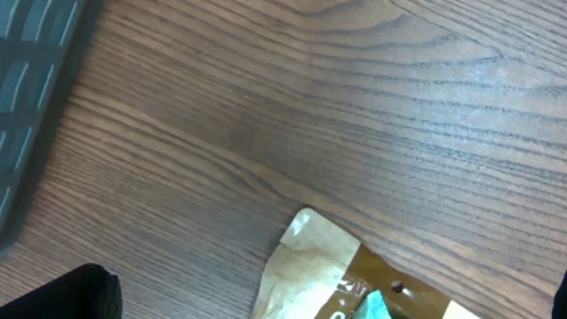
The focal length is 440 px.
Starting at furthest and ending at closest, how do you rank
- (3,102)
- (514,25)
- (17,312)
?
(514,25) → (3,102) → (17,312)

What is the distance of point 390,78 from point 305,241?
0.374 ft

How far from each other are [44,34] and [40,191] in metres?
0.121

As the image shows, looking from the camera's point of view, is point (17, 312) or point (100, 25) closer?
point (17, 312)

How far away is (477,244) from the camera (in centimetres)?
27.3

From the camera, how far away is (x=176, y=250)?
0.300 metres

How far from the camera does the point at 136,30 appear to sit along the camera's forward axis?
28.5 centimetres

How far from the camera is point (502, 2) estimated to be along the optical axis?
0.253 meters

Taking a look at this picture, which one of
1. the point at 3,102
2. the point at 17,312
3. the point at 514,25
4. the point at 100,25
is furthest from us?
the point at 100,25

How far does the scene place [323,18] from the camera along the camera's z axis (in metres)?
0.268

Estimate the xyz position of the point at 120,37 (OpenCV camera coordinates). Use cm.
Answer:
(-10.2, -7.7, 28.7)

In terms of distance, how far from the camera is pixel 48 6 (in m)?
0.221

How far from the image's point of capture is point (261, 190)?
0.287 meters

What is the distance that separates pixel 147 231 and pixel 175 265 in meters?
0.028

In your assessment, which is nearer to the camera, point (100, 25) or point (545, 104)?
point (545, 104)

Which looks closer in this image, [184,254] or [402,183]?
[402,183]

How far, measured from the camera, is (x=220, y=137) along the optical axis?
286 millimetres

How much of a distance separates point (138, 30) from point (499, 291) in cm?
28.3

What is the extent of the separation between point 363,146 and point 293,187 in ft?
0.168

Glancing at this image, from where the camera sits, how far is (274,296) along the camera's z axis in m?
0.273

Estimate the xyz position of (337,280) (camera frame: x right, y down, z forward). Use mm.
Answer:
(33, 72, 269)

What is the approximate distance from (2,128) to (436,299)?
0.262 metres

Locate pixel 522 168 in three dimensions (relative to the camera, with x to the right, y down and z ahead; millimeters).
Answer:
(150, 6, 264)
